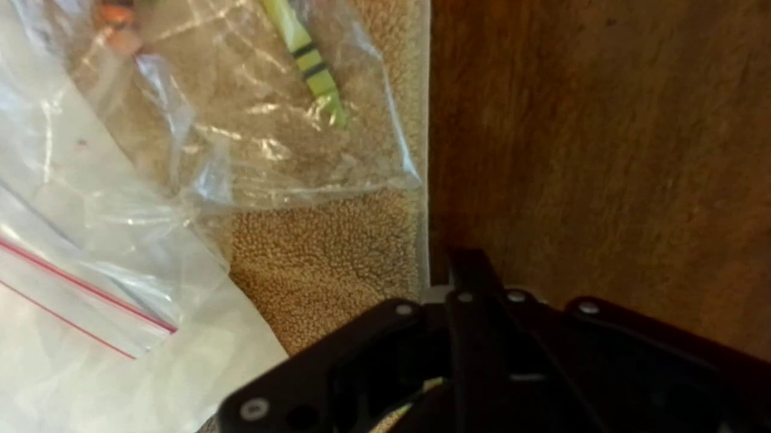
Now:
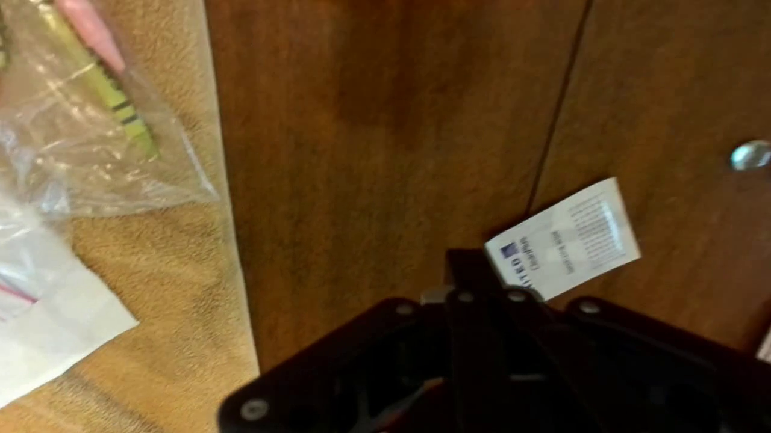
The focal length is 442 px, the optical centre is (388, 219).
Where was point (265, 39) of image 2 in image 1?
out of view
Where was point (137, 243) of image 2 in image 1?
[303, 249]
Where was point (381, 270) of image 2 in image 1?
[621, 290]
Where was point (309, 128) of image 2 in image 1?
[552, 77]
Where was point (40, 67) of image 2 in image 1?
out of view
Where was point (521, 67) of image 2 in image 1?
out of view
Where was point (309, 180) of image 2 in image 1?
[540, 157]
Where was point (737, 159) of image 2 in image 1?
out of view
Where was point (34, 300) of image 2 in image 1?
[172, 330]
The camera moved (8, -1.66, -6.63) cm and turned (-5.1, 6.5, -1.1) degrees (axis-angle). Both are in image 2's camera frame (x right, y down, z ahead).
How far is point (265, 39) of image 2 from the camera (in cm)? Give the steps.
Match in image 1: out of view, so can't triangulate
Depth ≈ 19.9 cm
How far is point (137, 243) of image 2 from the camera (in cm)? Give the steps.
Match in image 1: (303, 249)
Lens distortion: small
Corrected for the turn = (303, 249) rotated by (5.1, -6.5, 1.1) degrees = (250, 208)
Parallax in x = 250 − 137 = 113 px
Pixels from centre = 250 − 388 = -138 px
Depth = (focal length × move right − pixels from centre × move ahead) ÷ parallax = (442 × 8 − (-138) × (-6.63)) ÷ 113 = (3536 − 914.94) ÷ 113 = 2621.06 ÷ 113 = 23.2 cm
